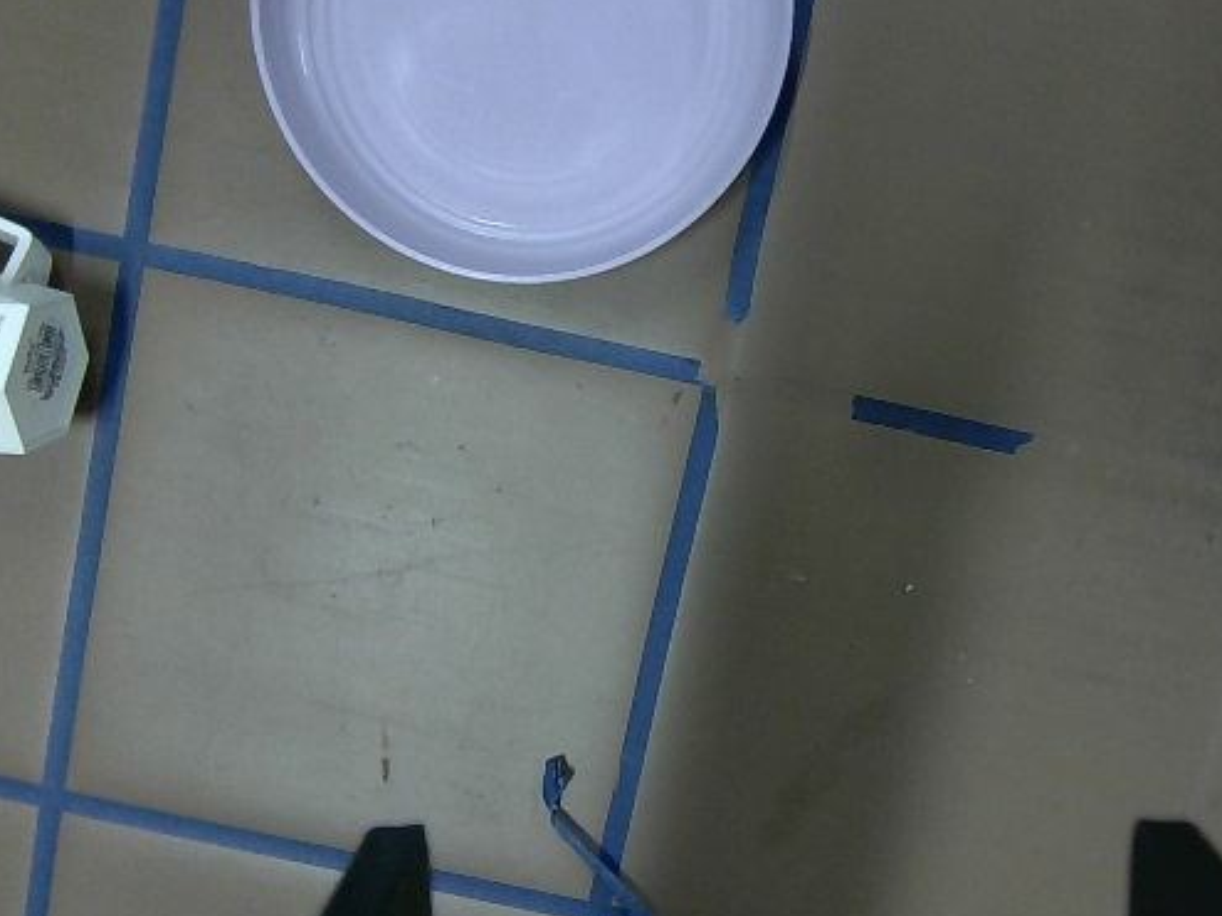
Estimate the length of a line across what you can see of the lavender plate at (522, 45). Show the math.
Physical size ≈ 19.8 cm
Edge pixels: (255, 55), (788, 55)
Apparent size = 788 - 255 = 533 px
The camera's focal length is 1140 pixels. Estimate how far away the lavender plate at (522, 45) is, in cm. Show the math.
Distance = focal length × physical size / apparent size = 1140 × 19.8 / 533 = 42.3 cm
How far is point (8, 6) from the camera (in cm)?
44.6
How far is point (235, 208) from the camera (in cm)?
45.6
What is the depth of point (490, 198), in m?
0.45
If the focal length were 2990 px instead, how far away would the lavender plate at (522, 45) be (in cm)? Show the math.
Distance = focal length × physical size / apparent size = 2990 × 19.8 / 533 = 111.1 cm
